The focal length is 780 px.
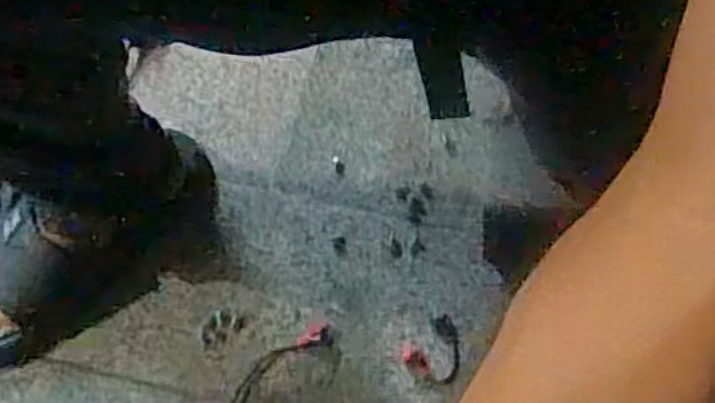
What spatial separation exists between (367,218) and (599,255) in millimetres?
503

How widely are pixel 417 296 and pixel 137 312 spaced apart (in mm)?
259

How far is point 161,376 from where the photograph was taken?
73.5cm

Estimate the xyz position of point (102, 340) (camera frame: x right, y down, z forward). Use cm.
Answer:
(-22.7, 12.5, 75.2)

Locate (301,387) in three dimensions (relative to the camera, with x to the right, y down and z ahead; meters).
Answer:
(-0.047, 0.166, 0.719)

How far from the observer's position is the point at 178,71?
845mm

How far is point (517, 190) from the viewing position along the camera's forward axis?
73.9 centimetres

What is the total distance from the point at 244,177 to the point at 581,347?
57.3 centimetres

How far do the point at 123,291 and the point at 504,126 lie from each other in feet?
1.28

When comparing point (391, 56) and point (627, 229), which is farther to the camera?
point (391, 56)

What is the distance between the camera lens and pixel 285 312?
74.5 centimetres

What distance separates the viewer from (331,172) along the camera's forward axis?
2.578 ft

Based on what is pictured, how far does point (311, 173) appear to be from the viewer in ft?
2.59

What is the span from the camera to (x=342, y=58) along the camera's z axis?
828 mm

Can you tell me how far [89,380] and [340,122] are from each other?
33.0 cm

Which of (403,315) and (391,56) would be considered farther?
(391,56)

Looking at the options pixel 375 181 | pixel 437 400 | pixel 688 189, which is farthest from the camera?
pixel 375 181

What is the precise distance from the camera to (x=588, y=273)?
264mm

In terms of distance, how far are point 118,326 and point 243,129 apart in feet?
0.72

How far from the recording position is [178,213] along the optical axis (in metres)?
0.78

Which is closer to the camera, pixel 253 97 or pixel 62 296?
pixel 62 296

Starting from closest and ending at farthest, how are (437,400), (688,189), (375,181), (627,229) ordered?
1. (688,189)
2. (627,229)
3. (437,400)
4. (375,181)

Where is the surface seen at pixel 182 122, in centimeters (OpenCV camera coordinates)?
(-17.5, -8.2, 82.7)
